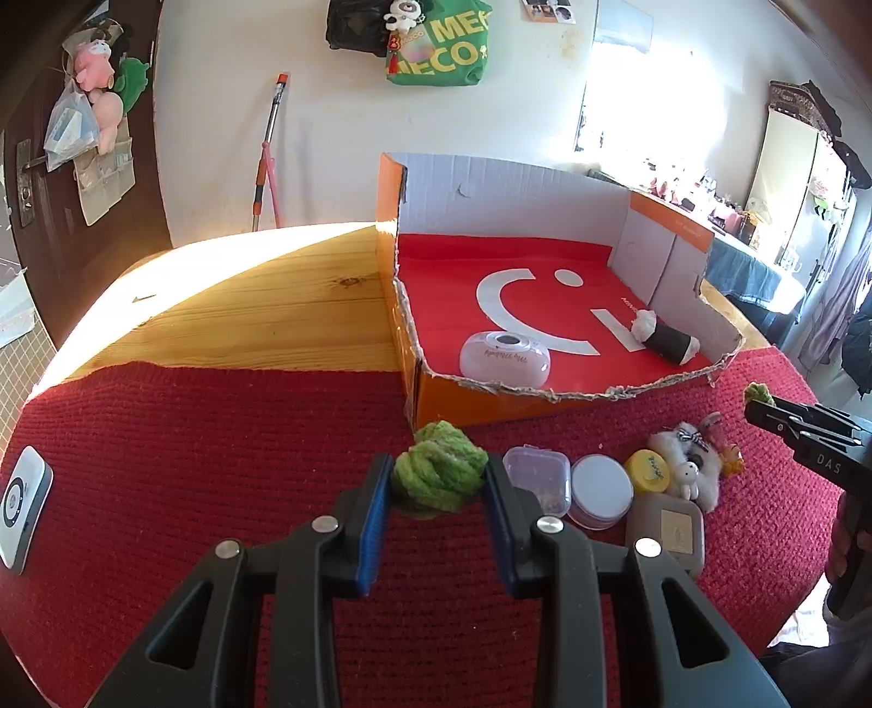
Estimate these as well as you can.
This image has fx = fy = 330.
Q: Is the black-and-white plush most distant from the right or left edge of the photo?
A: left
Q: To slip past the yellow lid without contact, should the gripper travel along the right or left part of the frame?
A: left
Q: For someone facing the camera, would it be right to tell them the green yarn ball is on their right compared to the black-and-white plush?
A: yes
Q: If y counts upward from the bottom of the image, does min(y of the green yarn ball, y of the black-and-white plush) equal the y of the green yarn ball?
A: yes
Q: The green yarn ball is not as close as the yellow lid to which side edge of the photo, left or right?
A: right
